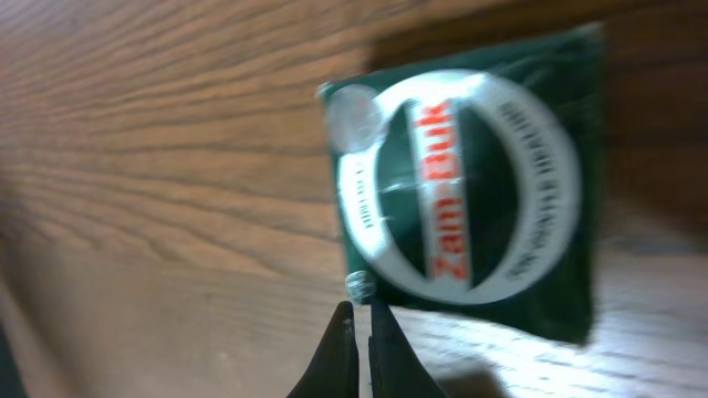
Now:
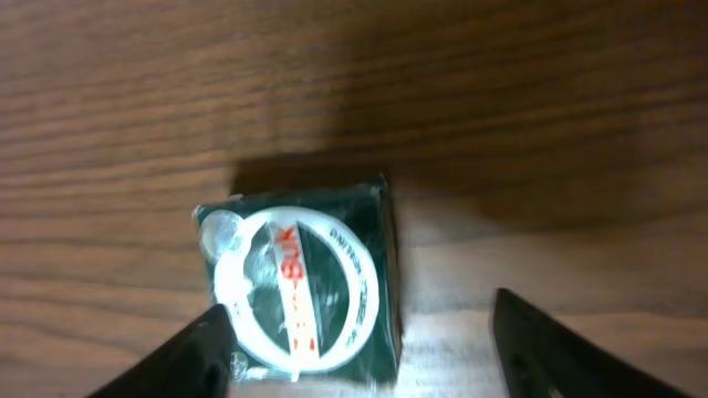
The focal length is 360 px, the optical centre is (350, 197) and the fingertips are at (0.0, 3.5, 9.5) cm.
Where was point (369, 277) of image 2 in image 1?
[564, 177]
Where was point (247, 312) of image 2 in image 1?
[377, 221]
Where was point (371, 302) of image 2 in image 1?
[563, 212]
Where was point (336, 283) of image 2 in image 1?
[508, 184]
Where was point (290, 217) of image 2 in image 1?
[444, 86]
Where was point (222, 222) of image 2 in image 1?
[352, 99]
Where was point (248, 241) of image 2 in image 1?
[384, 125]
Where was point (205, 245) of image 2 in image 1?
[330, 134]
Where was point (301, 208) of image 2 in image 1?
[462, 71]
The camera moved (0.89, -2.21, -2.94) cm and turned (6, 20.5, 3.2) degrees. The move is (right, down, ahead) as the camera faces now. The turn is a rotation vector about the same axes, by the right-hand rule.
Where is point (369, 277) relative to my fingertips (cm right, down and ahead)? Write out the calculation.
In image 1: (564, 177)
Lens distortion: small
Without the rotation = (564, 177) rotated by (-6, -20.5, -3.2) degrees = (415, 208)
Shift in y = 208 - 277 = -69 px
Pixels from centre = 208 - 197 = 11 px
Depth = (focal length * move down - pixels from centre * move ahead) / shift = (360 * (-2.21) - 11 * (-2.94)) / (-69) = (-795.6 - (-32.34)) / (-69) = -763.26 / (-69) = 11.1 cm
Right of the camera = (x - centre x) * depth / focal length = (369 - 350) * 11.1 / 360 = 0.6 cm
Down from the camera = (y - centre y) * depth / focal length = (277 - 197) * 11.1 / 360 = 2.5 cm
Offset = (right, down, depth) - fingertips = (0.6, 2.5, 11.1) - (0.0, 3.5, 9.5) = (0.6, -1.0, 1.6) cm
Between the fingers? no
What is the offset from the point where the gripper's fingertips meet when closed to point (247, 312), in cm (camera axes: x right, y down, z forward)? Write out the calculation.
In image 1: (377, 221)
Lens distortion: small
Without the rotation = (377, 221) rotated by (-6, -20.5, -3.2) degrees = (247, 263)
Shift in y = 263 - 312 = -49 px
Pixels from centre = 263 - 197 = 66 px
Depth = (focal length * move down - pixels from centre * move ahead) / shift = (360 * (-2.21) - 66 * (-2.94)) / (-49) = (-795.6 - (-194.04)) / (-49) = -601.56 / (-49) = 12.3 cm
Right of the camera = (x - centre x) * depth / focal length = (247 - 350) * 12.3 / 360 = -3.5 cm
Down from the camera = (y - centre y) * depth / focal length = (312 - 197) * 12.3 / 360 = 3.9 cm
Offset = (right, down, depth) - fingertips = (-3.5, 3.9, 12.3) - (0.0, 3.5, 9.5) = (-3.5, 0.4, 2.8) cm
Between the fingers? no
